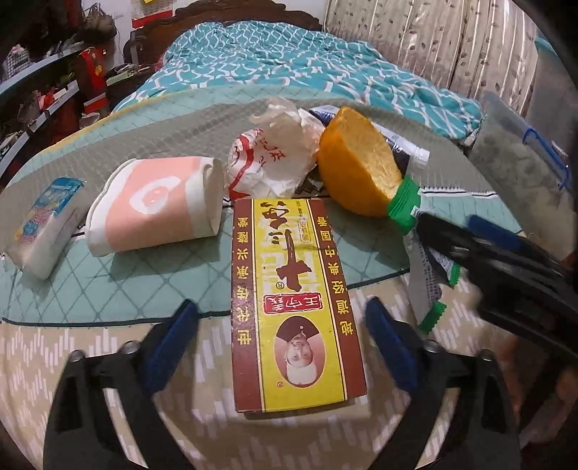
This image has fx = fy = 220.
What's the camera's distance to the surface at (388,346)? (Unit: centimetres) about 8.4 cm
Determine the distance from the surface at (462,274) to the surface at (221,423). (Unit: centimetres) about 21.7 cm
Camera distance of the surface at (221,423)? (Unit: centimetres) about 8.5 cm
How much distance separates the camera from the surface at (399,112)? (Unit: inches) about 14.7 in
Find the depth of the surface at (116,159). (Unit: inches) about 8.1 in
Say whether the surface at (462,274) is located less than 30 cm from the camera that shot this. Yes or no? yes
